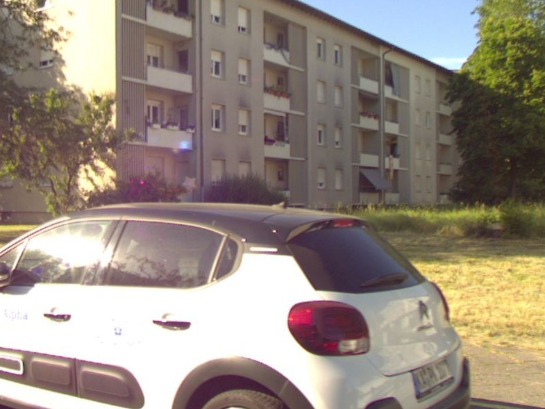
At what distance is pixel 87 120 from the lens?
88.2 ft

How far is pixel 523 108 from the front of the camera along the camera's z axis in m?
43.0

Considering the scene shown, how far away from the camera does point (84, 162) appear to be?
88.8ft

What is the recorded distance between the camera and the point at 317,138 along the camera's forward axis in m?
46.4

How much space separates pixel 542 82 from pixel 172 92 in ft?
71.8

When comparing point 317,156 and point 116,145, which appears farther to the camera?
point 317,156

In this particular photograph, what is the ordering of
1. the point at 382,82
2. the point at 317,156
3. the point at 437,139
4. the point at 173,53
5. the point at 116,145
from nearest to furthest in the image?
1. the point at 116,145
2. the point at 173,53
3. the point at 317,156
4. the point at 382,82
5. the point at 437,139

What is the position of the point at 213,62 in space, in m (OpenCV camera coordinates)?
(-3.09, -7.24, 36.41)

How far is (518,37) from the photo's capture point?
4407 cm

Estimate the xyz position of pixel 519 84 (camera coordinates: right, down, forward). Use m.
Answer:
(13.75, -6.74, 43.86)

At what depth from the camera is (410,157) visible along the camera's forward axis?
201 feet

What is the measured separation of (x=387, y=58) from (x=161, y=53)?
2686 centimetres

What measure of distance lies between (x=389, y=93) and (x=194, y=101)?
1048 inches

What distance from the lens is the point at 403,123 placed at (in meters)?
60.8

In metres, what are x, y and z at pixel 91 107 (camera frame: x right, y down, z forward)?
(-7.03, -3.70, 26.45)

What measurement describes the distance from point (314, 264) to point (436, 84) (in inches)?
2658

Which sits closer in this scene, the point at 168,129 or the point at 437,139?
the point at 168,129

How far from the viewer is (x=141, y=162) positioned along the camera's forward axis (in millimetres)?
31249

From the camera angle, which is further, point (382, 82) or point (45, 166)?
point (382, 82)

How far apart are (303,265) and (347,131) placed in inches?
1870

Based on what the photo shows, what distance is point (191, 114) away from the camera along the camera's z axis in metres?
34.5

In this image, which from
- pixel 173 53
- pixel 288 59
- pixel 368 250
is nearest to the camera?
pixel 368 250

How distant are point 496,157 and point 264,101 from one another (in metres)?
13.6
